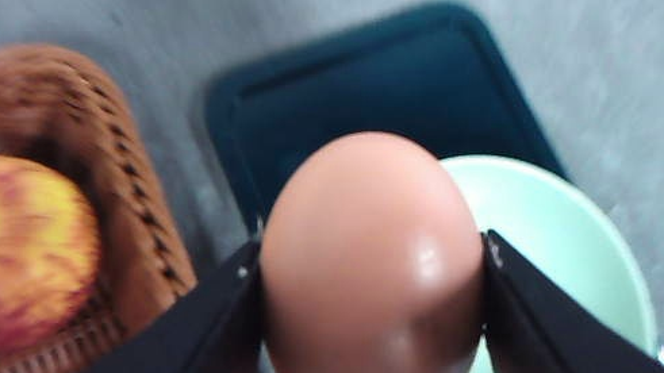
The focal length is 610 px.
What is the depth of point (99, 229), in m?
0.25
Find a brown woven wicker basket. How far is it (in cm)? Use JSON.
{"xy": [38, 103], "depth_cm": 24.7}
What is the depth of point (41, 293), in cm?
20.9
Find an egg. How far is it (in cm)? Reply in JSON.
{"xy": [371, 258], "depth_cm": 9.6}
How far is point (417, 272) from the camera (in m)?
0.10
